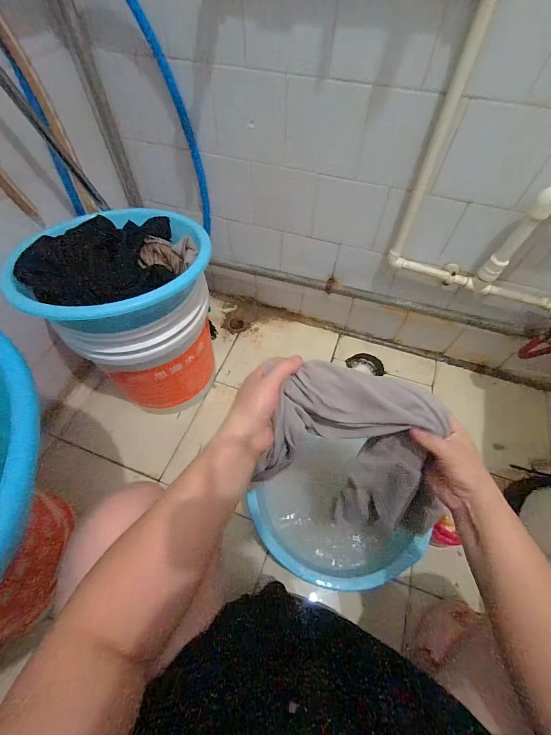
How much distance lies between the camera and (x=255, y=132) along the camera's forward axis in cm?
64.0

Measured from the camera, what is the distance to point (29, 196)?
0.63 metres

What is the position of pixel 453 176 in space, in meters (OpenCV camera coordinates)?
(0.326, -0.350, 0.578)

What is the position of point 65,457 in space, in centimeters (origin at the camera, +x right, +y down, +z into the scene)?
(-54.4, 23.3, 81.7)

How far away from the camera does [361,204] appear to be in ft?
2.25

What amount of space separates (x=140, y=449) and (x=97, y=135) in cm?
78.6

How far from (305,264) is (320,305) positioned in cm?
14.9

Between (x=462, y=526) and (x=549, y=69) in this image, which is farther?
(x=549, y=69)

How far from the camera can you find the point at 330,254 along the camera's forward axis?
81.3cm

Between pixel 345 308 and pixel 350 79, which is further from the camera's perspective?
pixel 345 308

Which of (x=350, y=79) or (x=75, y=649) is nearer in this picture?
(x=75, y=649)

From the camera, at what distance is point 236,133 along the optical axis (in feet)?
2.13

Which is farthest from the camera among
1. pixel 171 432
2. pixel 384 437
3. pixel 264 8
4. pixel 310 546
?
pixel 171 432

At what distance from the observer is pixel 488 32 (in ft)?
1.43

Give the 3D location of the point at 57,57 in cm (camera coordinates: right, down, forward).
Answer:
(-43.2, -61.5, 62.5)

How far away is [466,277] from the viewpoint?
70.2 cm

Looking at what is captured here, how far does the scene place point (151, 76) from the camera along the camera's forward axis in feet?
2.08

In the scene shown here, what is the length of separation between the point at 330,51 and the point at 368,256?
385 mm

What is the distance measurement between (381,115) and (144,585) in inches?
29.59

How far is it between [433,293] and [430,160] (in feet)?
1.07

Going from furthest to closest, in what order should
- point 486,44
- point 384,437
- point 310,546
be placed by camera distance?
1. point 310,546
2. point 486,44
3. point 384,437

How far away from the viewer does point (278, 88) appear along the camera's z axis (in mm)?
571

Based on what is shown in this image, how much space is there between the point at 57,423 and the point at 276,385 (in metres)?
0.76
